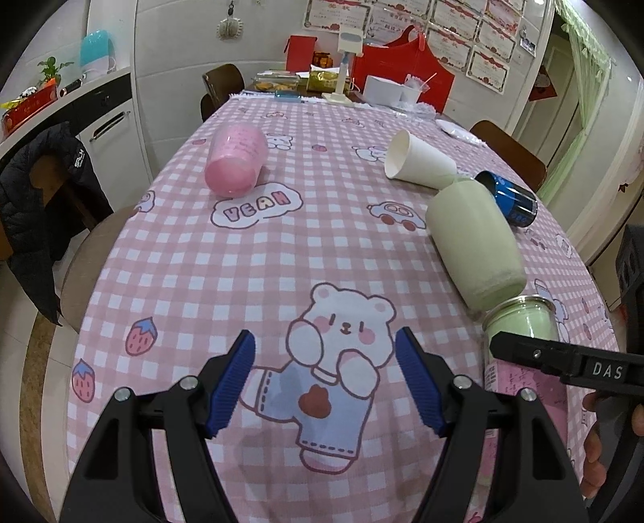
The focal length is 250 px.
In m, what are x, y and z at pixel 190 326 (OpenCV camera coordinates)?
(-0.093, 0.040, 0.151)

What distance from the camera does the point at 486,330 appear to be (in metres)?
0.164

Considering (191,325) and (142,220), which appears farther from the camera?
(142,220)

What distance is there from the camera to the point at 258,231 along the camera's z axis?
0.215m

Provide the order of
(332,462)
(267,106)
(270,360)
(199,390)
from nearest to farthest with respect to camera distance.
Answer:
(199,390) → (332,462) → (270,360) → (267,106)

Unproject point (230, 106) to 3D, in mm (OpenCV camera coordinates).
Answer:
(-210, -363, 436)

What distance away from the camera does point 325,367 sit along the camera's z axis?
0.152m

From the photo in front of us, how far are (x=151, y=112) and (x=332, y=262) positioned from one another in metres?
1.373

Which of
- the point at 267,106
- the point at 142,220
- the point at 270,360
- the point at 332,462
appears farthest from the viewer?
the point at 267,106

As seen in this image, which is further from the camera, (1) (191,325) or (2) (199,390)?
(1) (191,325)

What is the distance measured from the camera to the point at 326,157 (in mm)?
325

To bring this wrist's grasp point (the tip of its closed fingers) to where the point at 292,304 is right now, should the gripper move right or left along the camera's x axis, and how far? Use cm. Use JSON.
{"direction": "left", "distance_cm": 2.3}

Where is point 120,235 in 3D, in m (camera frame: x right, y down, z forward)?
(-0.202, -0.034, 0.182)

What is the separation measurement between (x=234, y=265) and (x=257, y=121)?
0.345 m

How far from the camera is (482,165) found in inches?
18.92

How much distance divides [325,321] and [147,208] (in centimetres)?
21.7

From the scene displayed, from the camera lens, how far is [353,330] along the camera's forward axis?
17.2 centimetres

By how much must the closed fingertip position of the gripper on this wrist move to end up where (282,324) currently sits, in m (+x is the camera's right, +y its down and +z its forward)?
(-0.028, 0.003, 0.035)

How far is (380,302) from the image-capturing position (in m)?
0.191

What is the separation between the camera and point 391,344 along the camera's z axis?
169 mm

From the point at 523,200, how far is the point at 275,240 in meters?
0.355

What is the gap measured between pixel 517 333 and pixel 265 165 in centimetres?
31.7

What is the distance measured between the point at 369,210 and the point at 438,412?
22.8cm

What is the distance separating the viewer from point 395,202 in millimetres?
284

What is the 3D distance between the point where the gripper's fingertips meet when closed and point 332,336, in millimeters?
39

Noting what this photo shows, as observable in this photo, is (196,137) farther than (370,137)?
No

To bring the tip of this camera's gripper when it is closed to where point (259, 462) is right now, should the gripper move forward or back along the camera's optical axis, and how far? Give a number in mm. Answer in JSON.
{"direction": "back", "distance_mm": 24}
